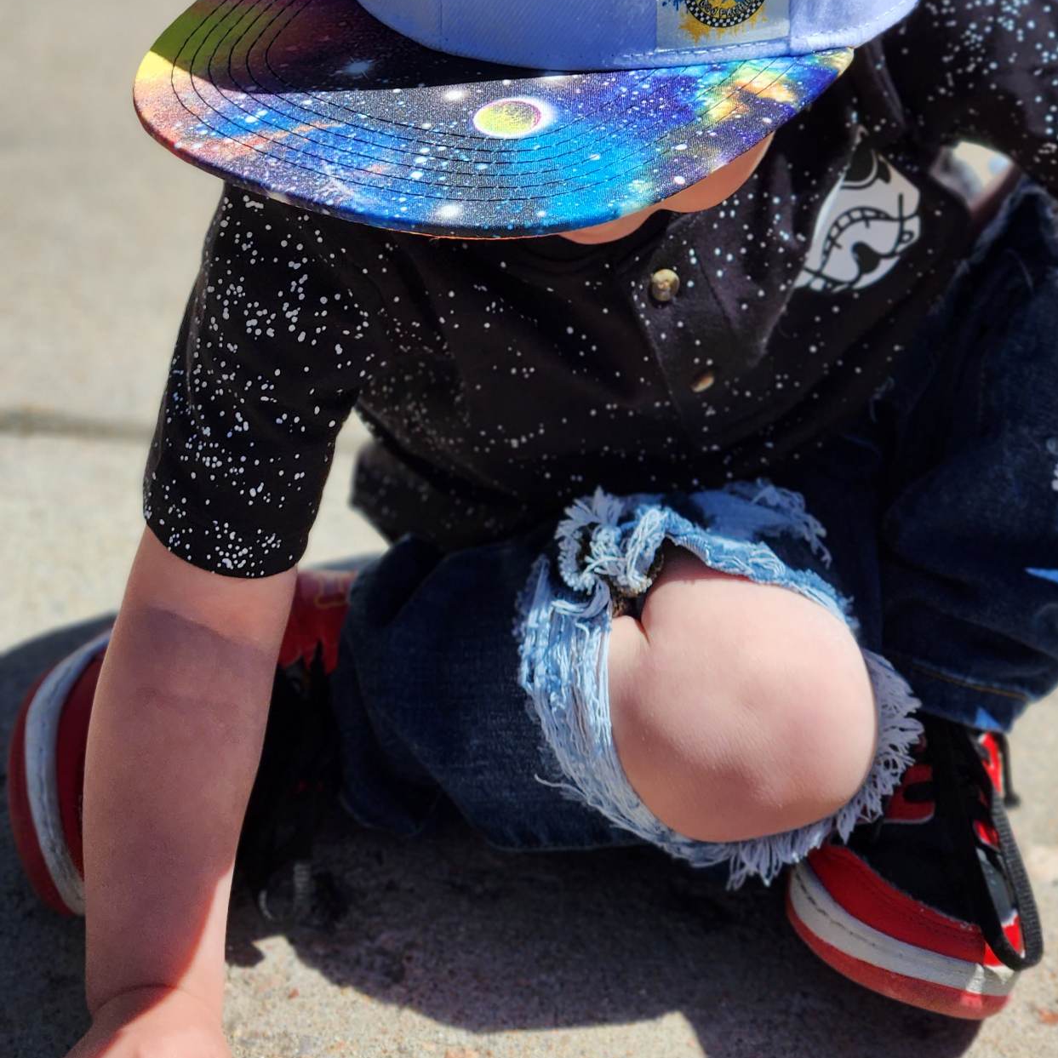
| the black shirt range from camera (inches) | 34.6 |
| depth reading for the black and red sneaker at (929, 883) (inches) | 35.0 |
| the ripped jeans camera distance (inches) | 37.2 |
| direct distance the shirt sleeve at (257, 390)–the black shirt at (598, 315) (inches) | 4.2 |
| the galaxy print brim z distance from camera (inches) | 30.9 |
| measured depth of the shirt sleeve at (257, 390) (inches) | 32.9 |
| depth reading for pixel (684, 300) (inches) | 34.8 |
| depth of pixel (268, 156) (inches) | 30.2 |
